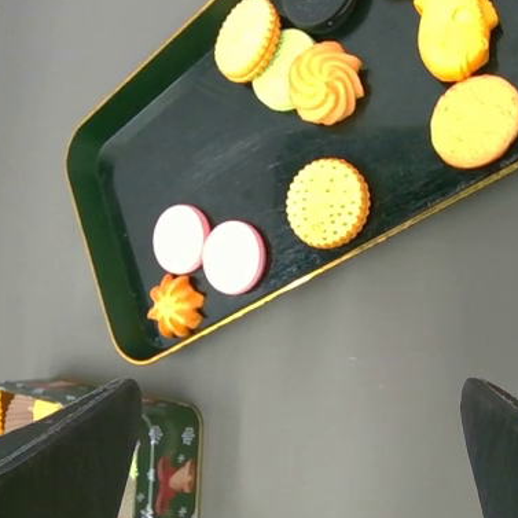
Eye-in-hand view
<question>Could you check if the ridged orange cookie @ (x=248, y=39) is to the left or right of the round orange cookie @ (x=476, y=121) in this image?</question>
<answer>left</answer>
<question>To end up at the round orange cookie @ (x=476, y=121), should the orange patterned cookie @ (x=323, y=73) be nudged left or right?</question>
<answer>right</answer>
<question>The round orange cookie @ (x=476, y=121) doesn't move. Which direction in the frame, up or down, does the ridged orange cookie @ (x=248, y=39) have to travel to reach it?</question>
<answer>down</answer>
